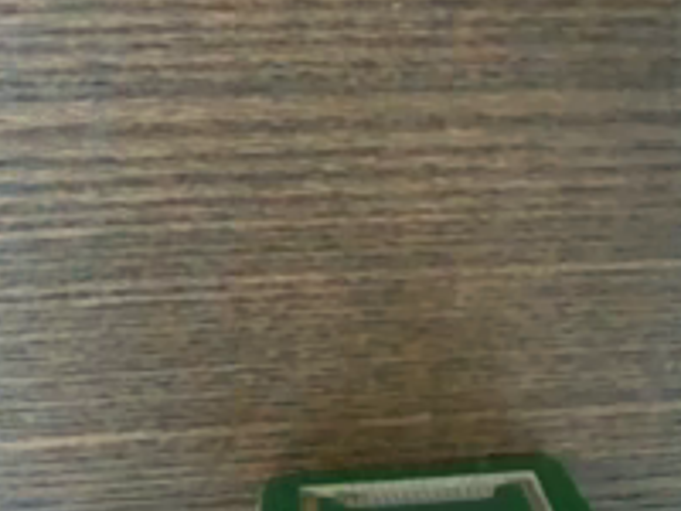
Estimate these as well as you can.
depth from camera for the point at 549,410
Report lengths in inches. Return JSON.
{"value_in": 4.3}

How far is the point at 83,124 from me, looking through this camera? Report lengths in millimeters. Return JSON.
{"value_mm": 99}

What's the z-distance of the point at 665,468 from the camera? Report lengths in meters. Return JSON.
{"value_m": 0.112}

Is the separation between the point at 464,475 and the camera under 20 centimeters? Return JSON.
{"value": true}

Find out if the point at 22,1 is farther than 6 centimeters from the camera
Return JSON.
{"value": true}

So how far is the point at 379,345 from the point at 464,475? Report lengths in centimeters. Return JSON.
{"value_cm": 1.5}

